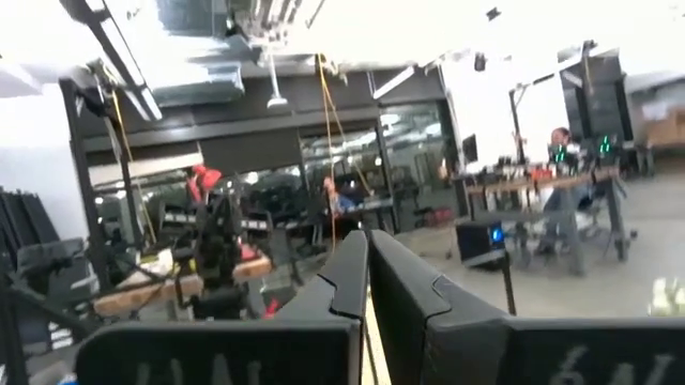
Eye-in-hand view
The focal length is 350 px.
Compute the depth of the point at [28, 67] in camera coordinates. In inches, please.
124.1 in

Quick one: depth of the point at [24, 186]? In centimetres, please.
325.3 cm

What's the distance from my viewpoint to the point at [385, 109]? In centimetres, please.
514.2 cm

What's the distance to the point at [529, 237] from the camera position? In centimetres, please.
358.0 cm

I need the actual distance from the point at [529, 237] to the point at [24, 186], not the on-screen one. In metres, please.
4.938 m

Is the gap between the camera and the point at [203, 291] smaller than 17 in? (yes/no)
No

